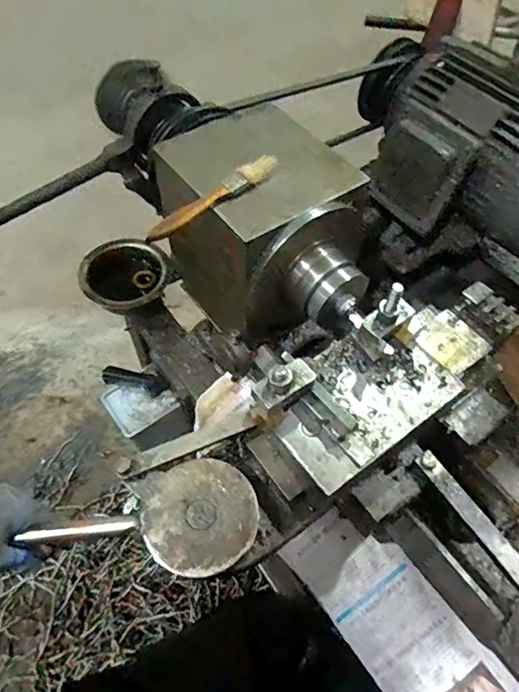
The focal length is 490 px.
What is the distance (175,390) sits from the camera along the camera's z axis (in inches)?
28.44

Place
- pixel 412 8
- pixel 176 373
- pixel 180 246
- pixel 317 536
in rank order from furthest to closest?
pixel 412 8 → pixel 176 373 → pixel 180 246 → pixel 317 536

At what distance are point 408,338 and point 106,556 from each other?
991 mm

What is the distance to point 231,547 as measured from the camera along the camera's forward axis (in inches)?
16.23

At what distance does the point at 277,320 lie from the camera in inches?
23.06

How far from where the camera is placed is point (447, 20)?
0.860 m

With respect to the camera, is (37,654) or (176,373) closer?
(176,373)

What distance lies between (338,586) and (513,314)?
35.9cm

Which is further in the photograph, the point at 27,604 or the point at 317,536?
the point at 27,604

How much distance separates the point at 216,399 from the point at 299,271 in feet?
0.824

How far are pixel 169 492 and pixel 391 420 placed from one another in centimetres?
21.3

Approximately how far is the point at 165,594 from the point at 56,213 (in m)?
1.216

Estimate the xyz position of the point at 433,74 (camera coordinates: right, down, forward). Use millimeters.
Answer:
(236, -370, 667)

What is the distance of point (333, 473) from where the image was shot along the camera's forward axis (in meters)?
0.420

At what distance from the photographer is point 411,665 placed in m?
0.493

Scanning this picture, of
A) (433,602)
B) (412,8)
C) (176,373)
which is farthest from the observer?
(412,8)

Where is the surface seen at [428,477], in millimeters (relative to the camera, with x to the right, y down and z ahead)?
(161, 125, 467)

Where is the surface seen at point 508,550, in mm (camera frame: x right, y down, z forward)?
(220, 180, 432)

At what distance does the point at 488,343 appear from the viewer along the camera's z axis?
547 mm

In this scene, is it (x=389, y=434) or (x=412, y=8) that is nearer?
(x=389, y=434)

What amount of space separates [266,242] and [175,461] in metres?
0.221

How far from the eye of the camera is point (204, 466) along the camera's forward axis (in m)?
0.455

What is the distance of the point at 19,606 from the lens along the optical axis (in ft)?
3.812
